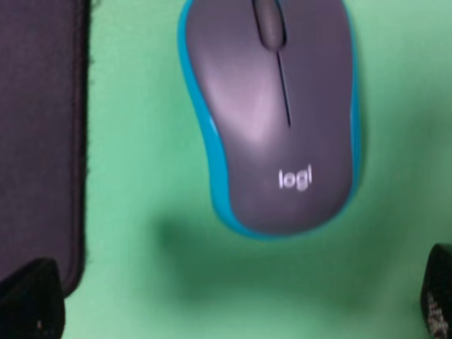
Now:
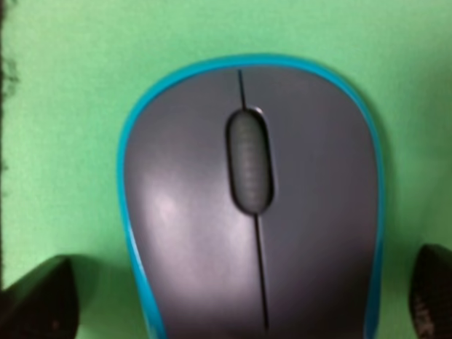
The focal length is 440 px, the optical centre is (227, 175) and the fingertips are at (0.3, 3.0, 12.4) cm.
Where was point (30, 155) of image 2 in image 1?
[111, 50]
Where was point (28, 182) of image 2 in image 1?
[110, 71]
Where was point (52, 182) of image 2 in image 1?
[128, 68]
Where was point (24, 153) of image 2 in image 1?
[106, 49]
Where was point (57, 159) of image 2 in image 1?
[130, 52]
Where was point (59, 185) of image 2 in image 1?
[133, 70]
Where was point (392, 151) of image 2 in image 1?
[360, 38]
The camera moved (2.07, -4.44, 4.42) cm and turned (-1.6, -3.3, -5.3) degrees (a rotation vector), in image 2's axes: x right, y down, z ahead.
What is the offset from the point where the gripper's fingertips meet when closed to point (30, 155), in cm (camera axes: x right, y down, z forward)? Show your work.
Match in image 1: (111, 50)
Lens distortion: small
Corrected for the turn = (111, 50) rotated by (1.6, 3.3, 5.3) degrees = (149, 29)
Parallax in y = 29 - 155 = -126 px
Pixels from centre = 29 - 175 = -146 px
Depth = (focal length * move down - pixels from centre * move ahead) / parallax = (440 * (-4.44) - (-146) * 4.42) / (-126) = (-1953.6 - (-645.32)) / (-126) = -1308.28 / (-126) = 10.4 cm
Right of the camera = (x - centre x) * depth / focal length = (30 - 227) * 10.4 / 440 = -4.7 cm
Down from the camera = (y - centre y) * depth / focal length = (155 - 175) * 10.4 / 440 = -0.5 cm
From the fingertips = (right, down, depth) - fingertips = (-4.7, -0.5, 10.4) - (0.3, 3.0, 12.4) = (-5.0, -3.5, -2.0) cm
Between the fingers? no
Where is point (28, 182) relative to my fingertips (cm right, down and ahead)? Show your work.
Match in image 1: (110, 71)
Lens distortion: small
Corrected for the turn = (110, 71) rotated by (1.6, 3.3, 5.3) degrees = (147, 50)
Parallax in y = 50 - 182 = -132 px
Pixels from centre = 50 - 175 = -125 px
Depth = (focal length * move down - pixels from centre * move ahead) / parallax = (440 * (-4.44) - (-125) * 4.42) / (-132) = (-1953.6 - (-552.5)) / (-132) = -1401.1 / (-132) = 10.6 cm
Right of the camera = (x - centre x) * depth / focal length = (28 - 227) * 10.6 / 440 = -4.8 cm
Down from the camera = (y - centre y) * depth / focal length = (182 - 175) * 10.6 / 440 = 0.2 cm
From the fingertips = (right, down, depth) - fingertips = (-4.8, 0.2, 10.6) - (0.3, 3.0, 12.4) = (-5.1, -2.8, -1.8) cm
Between the fingers? no
